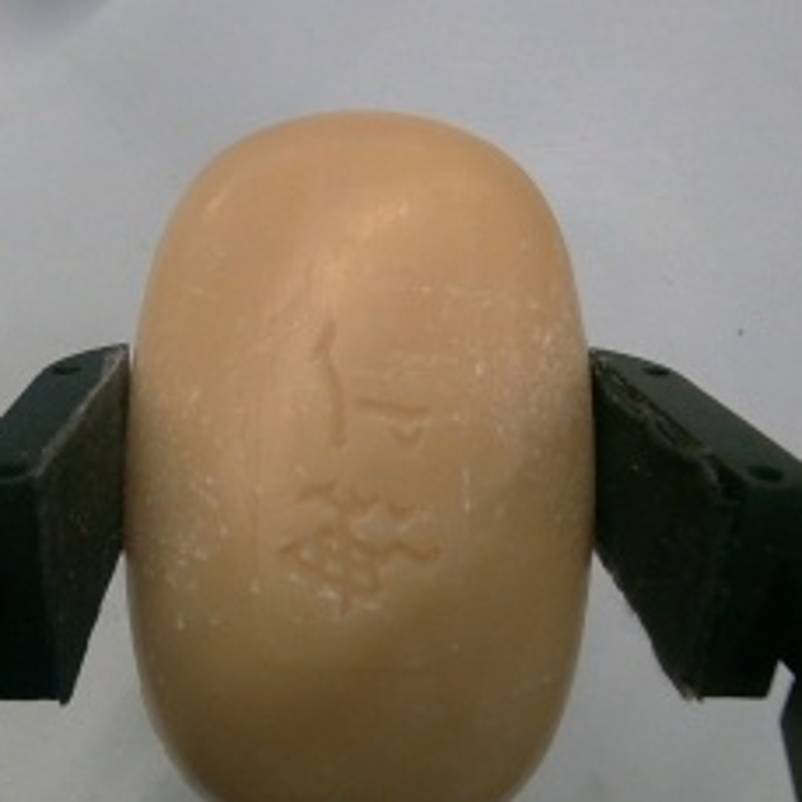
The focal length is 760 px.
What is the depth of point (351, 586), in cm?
7.8
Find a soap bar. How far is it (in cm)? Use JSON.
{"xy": [358, 481], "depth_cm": 7.8}
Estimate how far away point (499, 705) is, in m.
0.082
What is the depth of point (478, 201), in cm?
8.5
